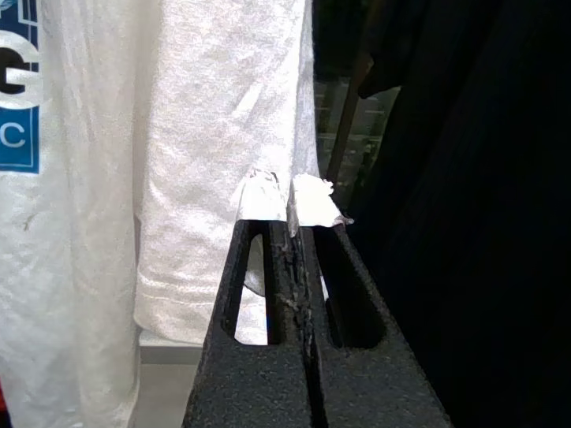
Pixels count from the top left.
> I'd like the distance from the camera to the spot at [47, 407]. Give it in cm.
43.3
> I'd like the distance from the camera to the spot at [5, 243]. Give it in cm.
34.4
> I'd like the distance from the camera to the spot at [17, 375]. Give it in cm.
40.7
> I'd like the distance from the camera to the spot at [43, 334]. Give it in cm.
38.6
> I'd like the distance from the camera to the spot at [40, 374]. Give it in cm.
40.9
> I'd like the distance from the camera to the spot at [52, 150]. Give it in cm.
30.5
